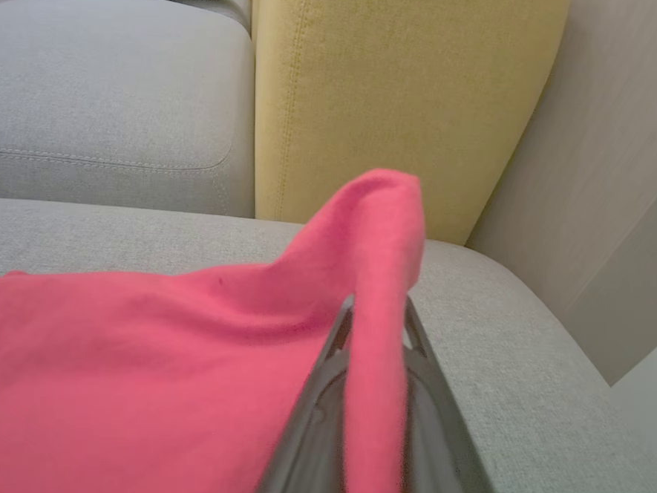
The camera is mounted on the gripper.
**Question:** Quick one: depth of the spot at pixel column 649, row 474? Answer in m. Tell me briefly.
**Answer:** The camera is 0.196 m from the spot at pixel column 649, row 474.

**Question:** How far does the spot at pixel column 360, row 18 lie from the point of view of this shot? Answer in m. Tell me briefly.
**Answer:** The spot at pixel column 360, row 18 sits about 0.338 m away.

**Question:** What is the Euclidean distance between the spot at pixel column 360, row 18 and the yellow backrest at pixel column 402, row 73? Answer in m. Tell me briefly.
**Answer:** About 0.062 m.

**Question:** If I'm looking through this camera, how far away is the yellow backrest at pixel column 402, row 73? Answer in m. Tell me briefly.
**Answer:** 0.366 m or so.

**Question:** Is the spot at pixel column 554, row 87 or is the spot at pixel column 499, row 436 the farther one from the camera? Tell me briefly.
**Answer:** The spot at pixel column 554, row 87 is more distant.

